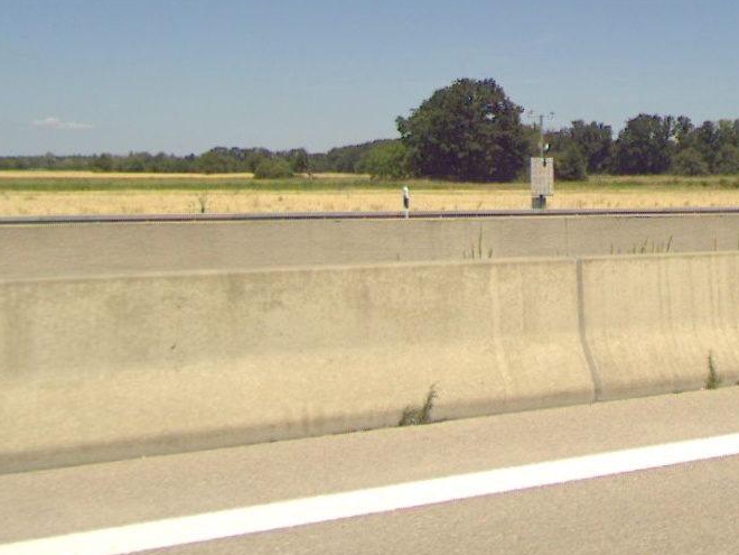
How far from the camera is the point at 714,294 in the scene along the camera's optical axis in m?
7.21

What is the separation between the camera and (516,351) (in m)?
6.61

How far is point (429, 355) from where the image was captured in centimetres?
640

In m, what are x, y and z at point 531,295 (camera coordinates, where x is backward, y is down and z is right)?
(-6.67, 0.11, 0.99)

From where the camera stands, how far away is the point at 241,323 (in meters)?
6.00

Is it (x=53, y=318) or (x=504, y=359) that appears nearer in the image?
(x=53, y=318)

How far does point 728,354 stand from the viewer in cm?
708

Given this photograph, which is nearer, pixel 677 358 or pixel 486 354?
pixel 486 354

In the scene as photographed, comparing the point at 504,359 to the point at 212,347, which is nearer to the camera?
the point at 212,347

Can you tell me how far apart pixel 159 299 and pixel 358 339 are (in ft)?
3.57

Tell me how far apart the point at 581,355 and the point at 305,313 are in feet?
5.73

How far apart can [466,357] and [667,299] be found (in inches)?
60.6

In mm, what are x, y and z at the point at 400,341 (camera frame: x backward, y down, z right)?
(-6352, 340, 191)

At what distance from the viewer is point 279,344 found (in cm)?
606

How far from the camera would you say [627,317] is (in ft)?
22.7

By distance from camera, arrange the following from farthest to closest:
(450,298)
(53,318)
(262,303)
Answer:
(450,298)
(262,303)
(53,318)

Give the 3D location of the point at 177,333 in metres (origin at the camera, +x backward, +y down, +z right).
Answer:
(-5.86, 0.26, -0.94)

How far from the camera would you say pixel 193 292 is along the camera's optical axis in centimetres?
590

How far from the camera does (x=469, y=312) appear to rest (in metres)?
6.51

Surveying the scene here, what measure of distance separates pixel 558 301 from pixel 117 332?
2.58 meters

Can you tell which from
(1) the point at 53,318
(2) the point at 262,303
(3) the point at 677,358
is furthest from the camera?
(3) the point at 677,358

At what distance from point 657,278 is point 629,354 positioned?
1.83ft

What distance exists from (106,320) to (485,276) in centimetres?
213
